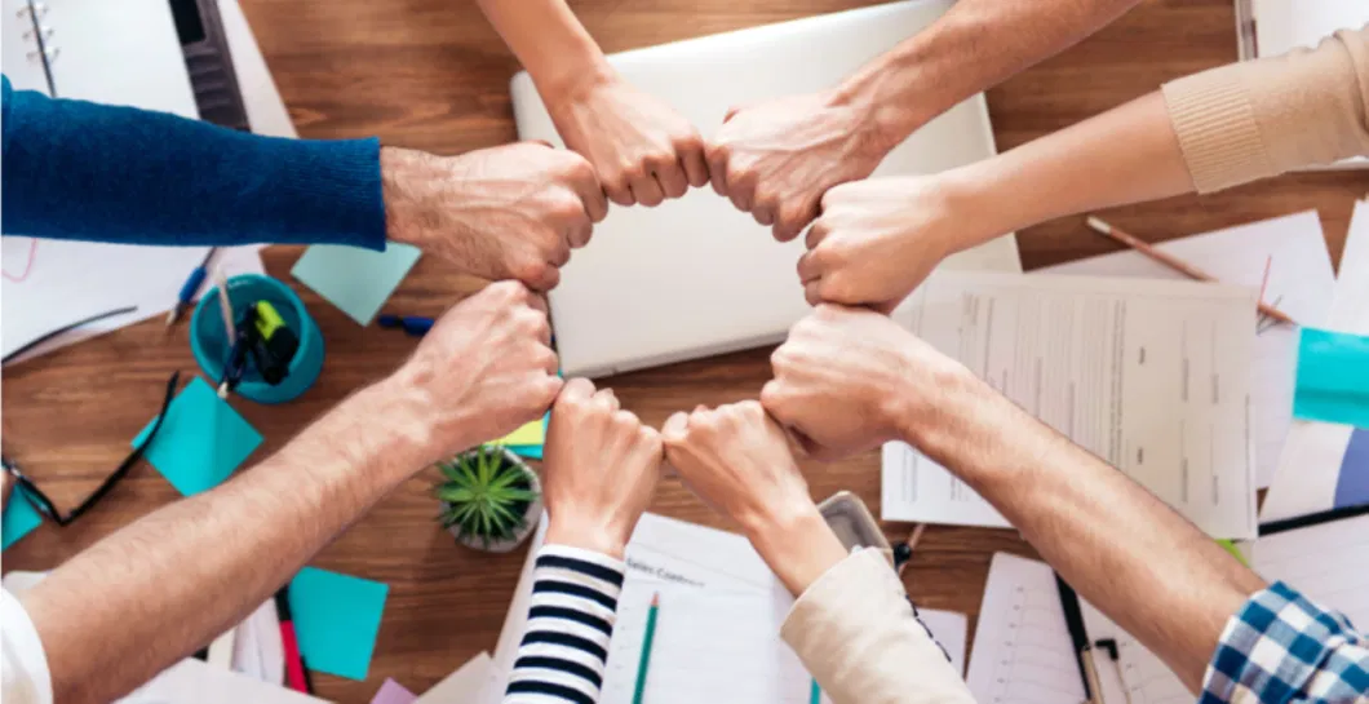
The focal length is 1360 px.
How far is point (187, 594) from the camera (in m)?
0.725
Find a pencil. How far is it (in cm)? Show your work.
Position in the image: (1175, 262)
Edges: (1088, 221), (1293, 322)
Size in pixels = √((1293 − 1088)² + (322 − 221)²) = 229 px
True size ≈ 15.1 cm
Distance = focal length × true size ÷ size in pixels = 1360 × 15.1 ÷ 229 = 89.7 cm
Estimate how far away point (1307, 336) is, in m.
0.885
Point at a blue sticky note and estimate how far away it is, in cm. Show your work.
Position in the image: (199, 439)
Edges: (162, 474), (233, 410)
Size in pixels = √((233 − 162)² + (474 − 410)²) = 96 px
True size ≈ 6.3 cm
Distance = focal length × true size ÷ size in pixels = 1360 × 6.3 ÷ 96 = 89.2 cm
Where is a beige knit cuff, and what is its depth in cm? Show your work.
Position in the image: (1217, 129)
Edges: (1194, 74), (1239, 184)
Size in pixels = √((1239 − 1194)² + (184 − 74)²) = 119 px
True size ≈ 7.0 cm
Distance = focal length × true size ÷ size in pixels = 1360 × 7.0 ÷ 119 = 80.0 cm
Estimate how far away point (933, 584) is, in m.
0.869
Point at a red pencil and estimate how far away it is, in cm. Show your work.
Position in the image: (291, 645)
Edges: (280, 588), (300, 690)
Size in pixels = √((300 − 280)² + (690 − 588)²) = 104 px
True size ≈ 6.6 cm
Distance = focal length × true size ÷ size in pixels = 1360 × 6.6 ÷ 104 = 86.3 cm
